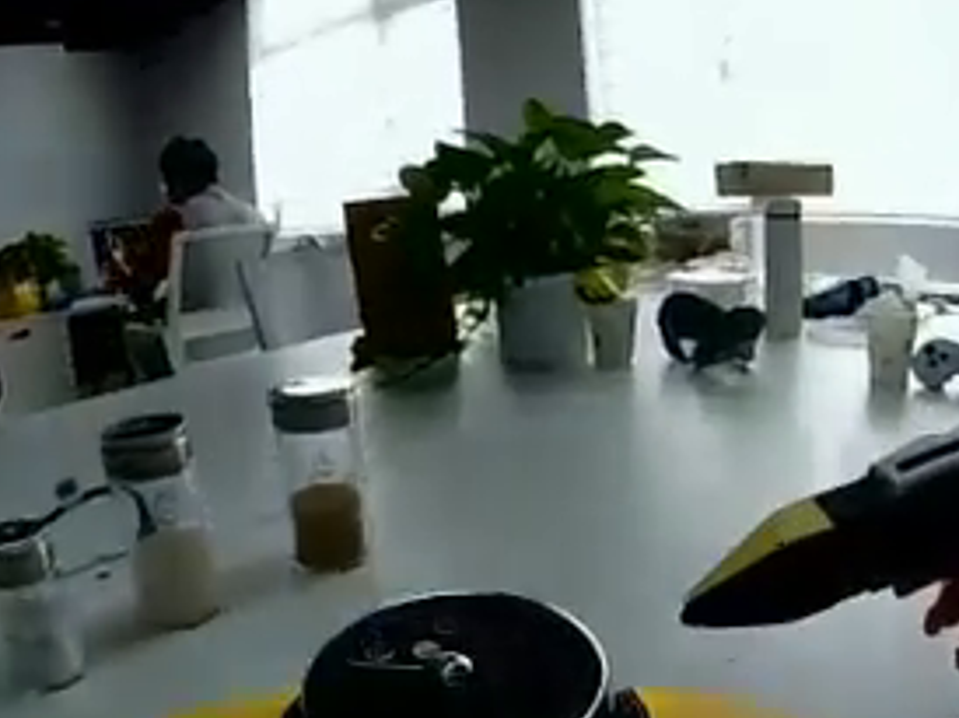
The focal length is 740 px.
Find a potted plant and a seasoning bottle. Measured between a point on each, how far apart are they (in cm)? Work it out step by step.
Potted plant: at (544, 204), depth: about 92.8 cm
Seasoning bottle: at (313, 411), depth: about 44.3 cm
Gap in the image plane: about 30.4 cm
Depth gap = 92.8 - 44.3 = 48.5 cm
Straight-line distance = sqrt(gap in the image plane^2 + depth gap^2) = sqrt(30.4^2 + 48.5^2) = 57.2 cm
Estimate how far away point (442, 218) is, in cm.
97.4
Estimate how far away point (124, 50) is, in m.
4.676
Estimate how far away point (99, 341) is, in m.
2.779
